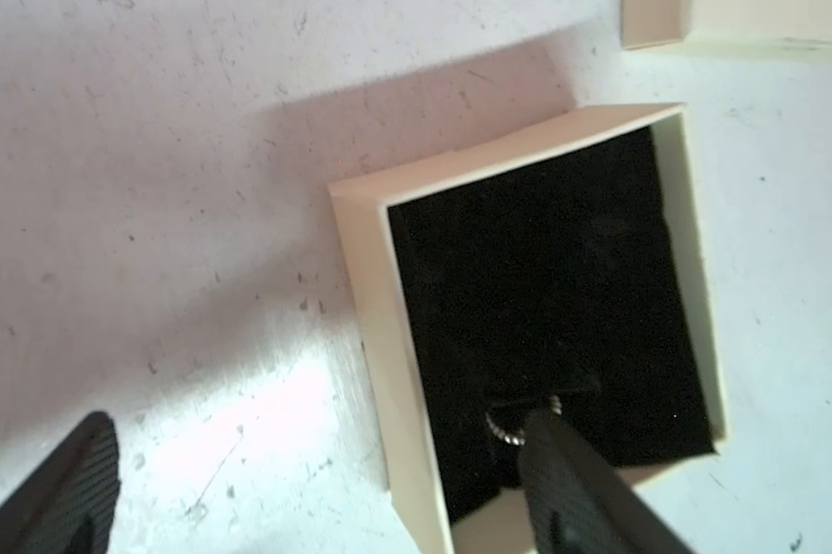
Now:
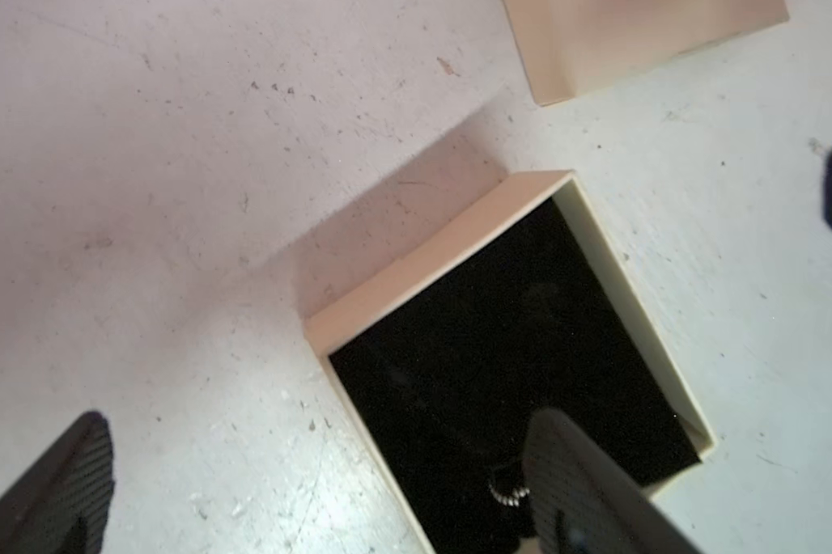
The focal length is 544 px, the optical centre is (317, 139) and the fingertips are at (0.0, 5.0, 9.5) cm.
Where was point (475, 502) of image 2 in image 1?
[469, 432]
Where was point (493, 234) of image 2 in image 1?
[578, 143]
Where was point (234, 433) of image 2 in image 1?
[215, 284]
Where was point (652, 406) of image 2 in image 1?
[683, 382]
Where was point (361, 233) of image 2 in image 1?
[416, 110]
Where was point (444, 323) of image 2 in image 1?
[492, 228]
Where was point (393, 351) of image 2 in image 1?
[427, 242]
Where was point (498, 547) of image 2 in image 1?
[478, 488]
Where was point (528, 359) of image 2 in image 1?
[571, 295]
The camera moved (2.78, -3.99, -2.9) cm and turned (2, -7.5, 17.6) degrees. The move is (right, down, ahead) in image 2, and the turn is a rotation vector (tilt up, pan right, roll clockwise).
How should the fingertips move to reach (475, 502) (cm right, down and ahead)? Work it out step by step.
Match in image 1: (469, 432)
Lens distortion: small
Without the rotation = (469, 432) rotated by (-2, 7.5, -17.6) degrees = (645, 399)
Shift in x = 645 - 475 = 170 px
Pixels from centre = 645 - 317 = 328 px
Depth = (focal length * move right - pixels from centre * move ahead) / shift = (544 * 2.78 - 328 * (-2.9)) / 170 = (1512.32 - (-951.2)) / 170 = 2463.52 / 170 = 14.5 cm
Right of the camera: about 4.2 cm
Down from the camera: about 9.1 cm
Offset = (right, down, depth) - fingertips = (4.2, 9.1, 14.5) - (0.0, 5.0, 9.5) = (4.2, 4.1, 5.0) cm
Between the fingers? no
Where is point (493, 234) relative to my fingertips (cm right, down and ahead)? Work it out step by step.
Match in image 1: (578, 143)
Lens distortion: small
Without the rotation = (578, 143) rotated by (-2, 7.5, -17.6) degrees = (661, 66)
Shift in x = 661 - 493 = 168 px
Pixels from centre = 661 - 317 = 344 px
Depth = (focal length * move right - pixels from centre * move ahead) / shift = (544 * 2.78 - 344 * (-2.9)) / 168 = (1512.32 - (-997.6)) / 168 = 2509.92 / 168 = 14.9 cm
Right of the camera: about 4.8 cm
Down from the camera: about 2.4 cm
Offset = (right, down, depth) - fingertips = (4.8, 2.4, 14.9) - (0.0, 5.0, 9.5) = (4.8, -2.6, 5.4) cm
Between the fingers? no
